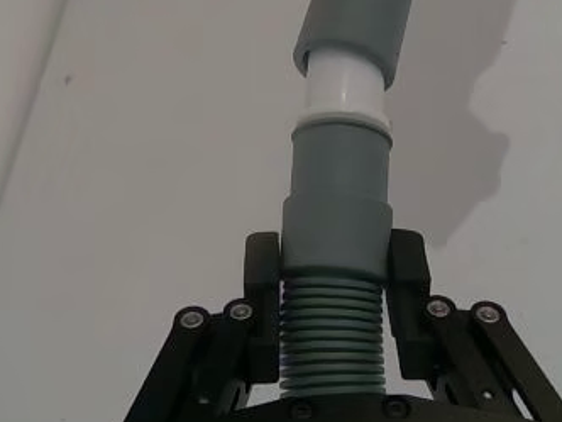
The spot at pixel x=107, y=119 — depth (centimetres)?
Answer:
Looks like 48.2 centimetres.
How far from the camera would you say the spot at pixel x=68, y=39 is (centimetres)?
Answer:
About 56.7 centimetres.
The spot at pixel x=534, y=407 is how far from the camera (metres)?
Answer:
The camera is 0.125 metres from the spot at pixel x=534, y=407.
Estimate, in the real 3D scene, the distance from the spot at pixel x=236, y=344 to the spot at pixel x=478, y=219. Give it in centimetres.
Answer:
About 19.7 centimetres apart.
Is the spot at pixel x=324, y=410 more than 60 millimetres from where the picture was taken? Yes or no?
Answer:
Yes.
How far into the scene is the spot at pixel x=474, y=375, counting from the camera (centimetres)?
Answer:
13.6 centimetres.
